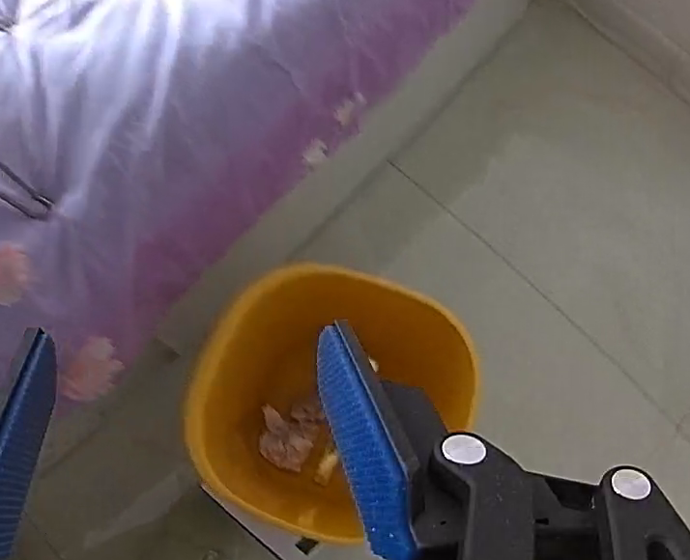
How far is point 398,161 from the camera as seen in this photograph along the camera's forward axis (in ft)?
3.075

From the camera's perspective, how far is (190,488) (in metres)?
0.777

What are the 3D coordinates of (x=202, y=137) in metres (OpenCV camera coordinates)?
(-0.106, -0.107, 0.427)

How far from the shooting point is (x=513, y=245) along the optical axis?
901 millimetres

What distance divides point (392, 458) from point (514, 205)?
34.82 inches

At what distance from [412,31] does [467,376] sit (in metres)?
0.314

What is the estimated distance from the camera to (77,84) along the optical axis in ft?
1.386

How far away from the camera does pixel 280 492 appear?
597mm

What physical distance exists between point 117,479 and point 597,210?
84.4 cm

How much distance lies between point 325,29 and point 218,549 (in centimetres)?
64.5

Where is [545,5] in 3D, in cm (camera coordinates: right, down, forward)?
(42.5, -51.1, 104.4)

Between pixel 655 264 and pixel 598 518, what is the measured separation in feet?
3.109

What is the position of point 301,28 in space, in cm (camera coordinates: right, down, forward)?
(-2.8, -19.7, 44.0)

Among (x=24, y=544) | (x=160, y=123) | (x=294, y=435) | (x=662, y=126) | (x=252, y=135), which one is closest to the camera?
(x=160, y=123)

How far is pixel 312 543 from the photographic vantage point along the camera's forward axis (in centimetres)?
63.8

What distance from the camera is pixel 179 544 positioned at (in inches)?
28.66

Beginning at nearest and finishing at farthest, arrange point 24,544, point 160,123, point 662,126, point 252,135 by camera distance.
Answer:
1. point 160,123
2. point 252,135
3. point 24,544
4. point 662,126

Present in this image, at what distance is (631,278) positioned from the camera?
88.8 centimetres

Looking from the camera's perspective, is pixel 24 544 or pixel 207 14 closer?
pixel 207 14

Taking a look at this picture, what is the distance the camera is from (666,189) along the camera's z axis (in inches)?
36.76

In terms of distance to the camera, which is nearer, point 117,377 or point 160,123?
point 160,123

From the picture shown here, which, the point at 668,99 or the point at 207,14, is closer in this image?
the point at 207,14

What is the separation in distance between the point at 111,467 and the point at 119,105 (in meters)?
0.575
